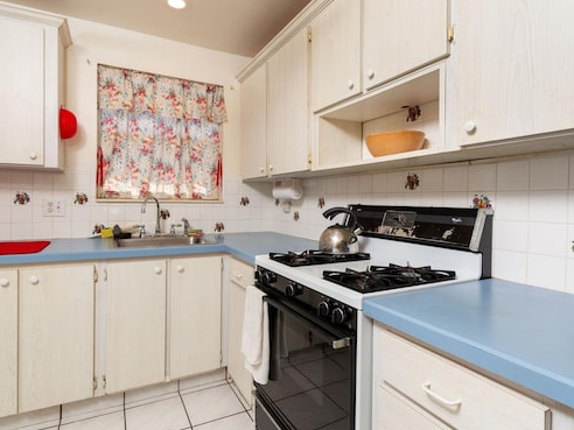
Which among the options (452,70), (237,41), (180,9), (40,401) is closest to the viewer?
(452,70)

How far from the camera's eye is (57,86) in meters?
1.92

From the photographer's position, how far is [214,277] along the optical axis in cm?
216

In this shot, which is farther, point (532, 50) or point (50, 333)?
point (50, 333)

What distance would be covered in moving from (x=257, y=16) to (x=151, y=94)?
3.24 feet

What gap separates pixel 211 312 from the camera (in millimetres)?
2163

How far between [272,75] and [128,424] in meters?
2.27

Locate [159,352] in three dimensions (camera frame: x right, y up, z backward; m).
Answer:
(-0.78, -0.84, -2.02)

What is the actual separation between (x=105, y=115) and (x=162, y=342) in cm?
167

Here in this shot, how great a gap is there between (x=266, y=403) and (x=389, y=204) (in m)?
1.17

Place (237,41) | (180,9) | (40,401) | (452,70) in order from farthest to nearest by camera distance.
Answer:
1. (237,41)
2. (180,9)
3. (40,401)
4. (452,70)

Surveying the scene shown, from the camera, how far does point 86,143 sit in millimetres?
2339

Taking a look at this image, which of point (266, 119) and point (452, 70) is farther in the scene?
point (266, 119)

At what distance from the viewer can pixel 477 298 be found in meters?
1.07

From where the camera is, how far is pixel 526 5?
914 mm

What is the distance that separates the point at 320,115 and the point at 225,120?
49.3 inches

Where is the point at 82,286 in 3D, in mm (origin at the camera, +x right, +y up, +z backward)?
(-1133, -391, -1805)

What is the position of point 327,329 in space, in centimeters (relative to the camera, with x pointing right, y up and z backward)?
(13, -39, -115)

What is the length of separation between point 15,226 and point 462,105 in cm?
258

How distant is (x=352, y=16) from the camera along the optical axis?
1.49 meters

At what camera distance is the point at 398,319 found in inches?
36.2

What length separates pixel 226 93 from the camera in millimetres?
2826

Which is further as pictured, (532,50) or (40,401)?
(40,401)
